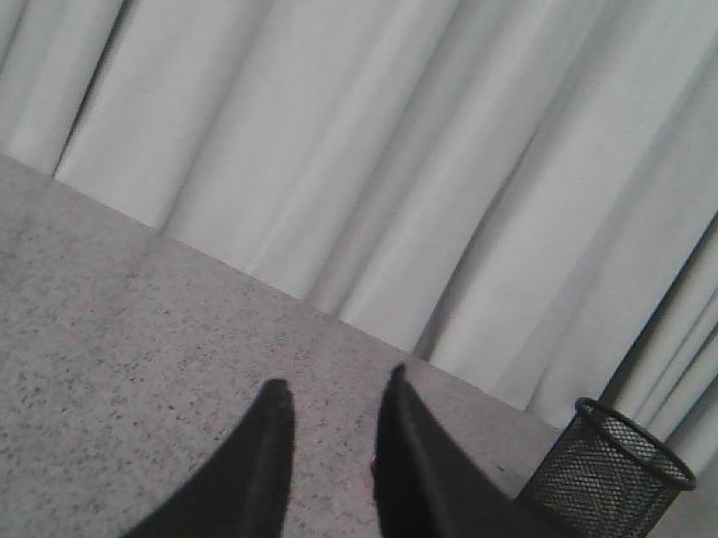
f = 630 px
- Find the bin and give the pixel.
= column 608, row 477
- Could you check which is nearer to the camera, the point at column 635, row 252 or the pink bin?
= Can't see any pink bin.
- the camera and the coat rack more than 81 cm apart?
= No coat rack in this image.
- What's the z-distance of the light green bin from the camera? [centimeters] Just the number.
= No light green bin visible.
